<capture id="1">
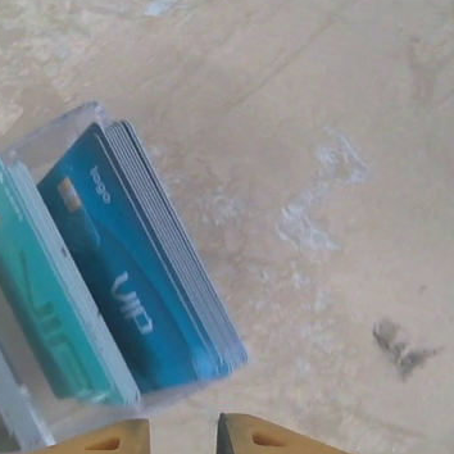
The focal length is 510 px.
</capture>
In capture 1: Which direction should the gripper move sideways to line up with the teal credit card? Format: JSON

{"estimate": "left"}

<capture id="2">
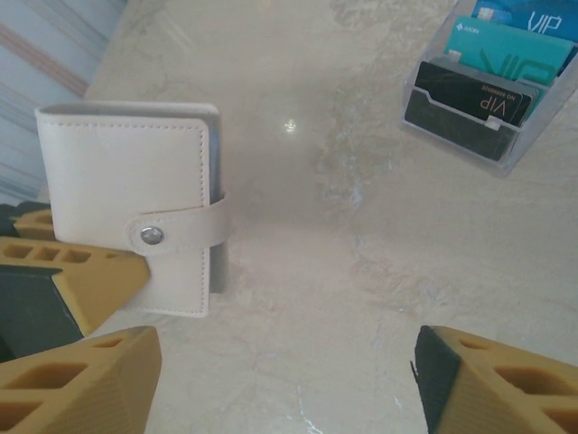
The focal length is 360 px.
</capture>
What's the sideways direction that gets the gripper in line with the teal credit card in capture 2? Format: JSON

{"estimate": "right"}

